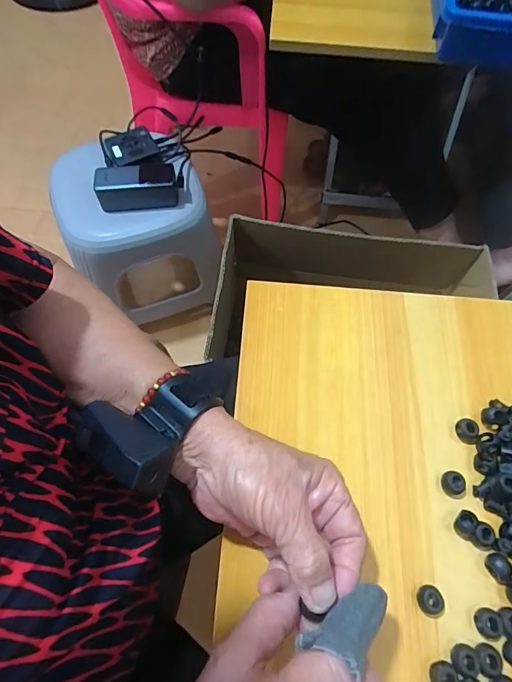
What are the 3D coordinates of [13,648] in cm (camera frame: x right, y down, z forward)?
(-13.4, 17.1, 22.4)

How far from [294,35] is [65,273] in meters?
0.499

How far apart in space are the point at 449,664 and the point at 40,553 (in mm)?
277

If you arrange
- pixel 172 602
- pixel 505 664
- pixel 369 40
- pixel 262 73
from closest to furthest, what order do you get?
pixel 505 664 < pixel 172 602 < pixel 369 40 < pixel 262 73

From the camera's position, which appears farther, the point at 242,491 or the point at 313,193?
the point at 313,193

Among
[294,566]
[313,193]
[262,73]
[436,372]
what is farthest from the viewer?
[313,193]

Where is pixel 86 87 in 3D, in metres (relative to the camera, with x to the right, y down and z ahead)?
(-0.561, -0.841, 1.339)

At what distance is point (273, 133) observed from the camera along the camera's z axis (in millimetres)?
851

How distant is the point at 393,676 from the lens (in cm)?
27.4

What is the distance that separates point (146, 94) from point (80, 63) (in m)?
0.768

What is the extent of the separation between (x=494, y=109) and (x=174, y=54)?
95.7 cm

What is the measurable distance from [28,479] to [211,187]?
104.2 centimetres

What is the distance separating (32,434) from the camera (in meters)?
0.258

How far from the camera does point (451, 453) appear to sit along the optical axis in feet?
1.122

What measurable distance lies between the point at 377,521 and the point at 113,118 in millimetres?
1475

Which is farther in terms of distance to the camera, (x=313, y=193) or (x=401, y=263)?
(x=313, y=193)

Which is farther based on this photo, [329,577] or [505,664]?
[505,664]

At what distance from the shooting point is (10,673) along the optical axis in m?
0.220

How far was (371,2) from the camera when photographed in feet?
2.080

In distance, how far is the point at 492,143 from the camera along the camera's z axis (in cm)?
121.9

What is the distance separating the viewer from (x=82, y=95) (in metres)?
1.356

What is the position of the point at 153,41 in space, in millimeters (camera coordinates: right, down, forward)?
(-176, -512, 689)

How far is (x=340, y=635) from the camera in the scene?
199 mm
